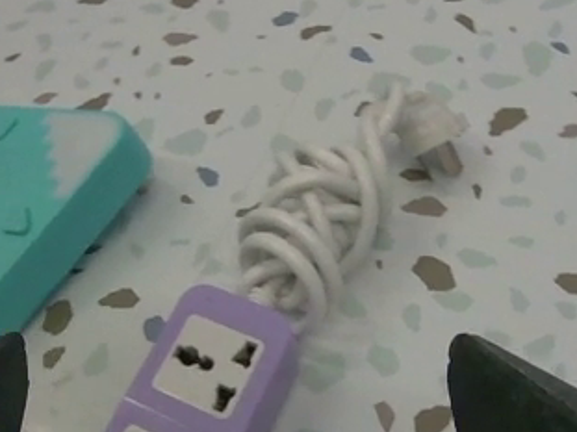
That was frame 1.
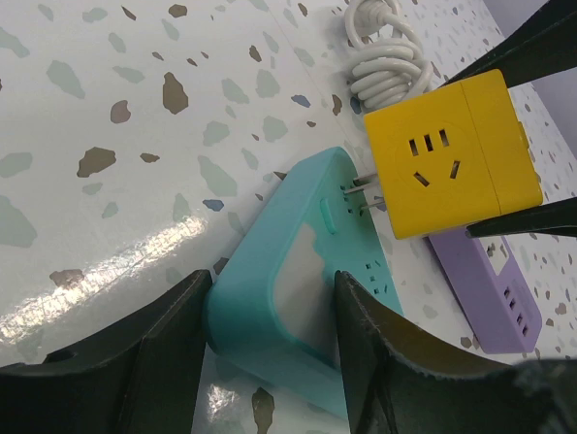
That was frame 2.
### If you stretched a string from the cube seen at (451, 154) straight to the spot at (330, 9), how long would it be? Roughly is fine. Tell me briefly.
Somewhere around 22 centimeters.

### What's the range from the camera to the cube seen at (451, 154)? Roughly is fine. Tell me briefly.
The cube seen at (451, 154) sits about 15 centimeters away.

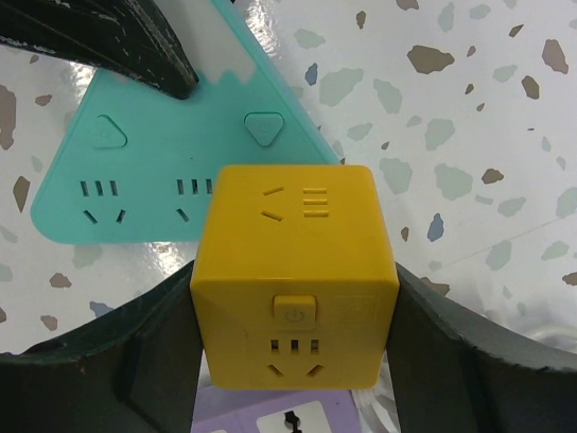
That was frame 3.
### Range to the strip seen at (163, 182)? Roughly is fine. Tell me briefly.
It's roughly 18 centimeters from the lens.

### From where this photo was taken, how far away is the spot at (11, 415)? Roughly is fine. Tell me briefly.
Roughly 5 centimeters from the viewpoint.

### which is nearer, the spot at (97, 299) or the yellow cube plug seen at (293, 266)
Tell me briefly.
Pretty sure it's the yellow cube plug seen at (293, 266).

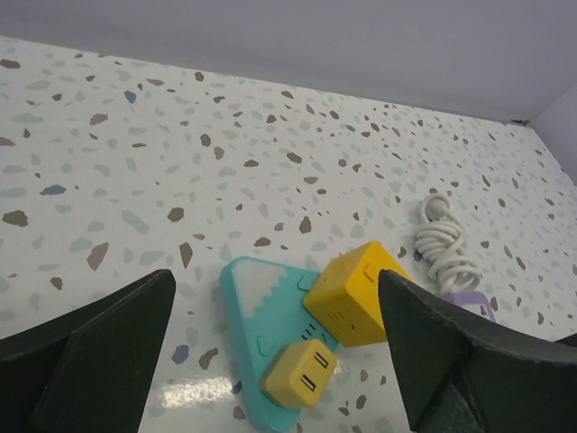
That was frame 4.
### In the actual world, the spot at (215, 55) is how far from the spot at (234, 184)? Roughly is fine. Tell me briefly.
Close to 23 centimeters.

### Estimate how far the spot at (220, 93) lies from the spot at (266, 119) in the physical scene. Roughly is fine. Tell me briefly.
They're about 7 centimeters apart.

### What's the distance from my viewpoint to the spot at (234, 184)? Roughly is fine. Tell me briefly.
Somewhere near 39 centimeters.

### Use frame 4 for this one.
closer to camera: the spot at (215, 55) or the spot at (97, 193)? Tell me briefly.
The spot at (97, 193) is nearer.

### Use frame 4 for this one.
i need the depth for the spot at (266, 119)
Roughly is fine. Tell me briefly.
It's about 47 centimeters away.

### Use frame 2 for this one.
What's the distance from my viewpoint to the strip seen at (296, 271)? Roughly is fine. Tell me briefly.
Maybe 13 centimeters.

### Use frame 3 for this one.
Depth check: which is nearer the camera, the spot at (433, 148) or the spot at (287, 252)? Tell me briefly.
It's the spot at (287, 252).

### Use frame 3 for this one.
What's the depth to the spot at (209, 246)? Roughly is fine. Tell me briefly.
That's 12 centimeters.

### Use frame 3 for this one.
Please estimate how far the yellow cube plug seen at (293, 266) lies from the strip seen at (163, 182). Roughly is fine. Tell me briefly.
Just about 9 centimeters.

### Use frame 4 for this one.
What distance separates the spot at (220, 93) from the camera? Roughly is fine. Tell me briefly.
That's 47 centimeters.

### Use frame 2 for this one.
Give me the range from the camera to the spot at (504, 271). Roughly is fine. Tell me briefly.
About 27 centimeters.

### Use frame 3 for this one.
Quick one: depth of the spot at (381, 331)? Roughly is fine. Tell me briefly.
Its depth is about 12 centimeters.

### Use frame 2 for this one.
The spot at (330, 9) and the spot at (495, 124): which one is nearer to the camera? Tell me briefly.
The spot at (495, 124) is the nearer one.

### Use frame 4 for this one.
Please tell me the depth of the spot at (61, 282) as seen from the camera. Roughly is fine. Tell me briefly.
28 centimeters, roughly.

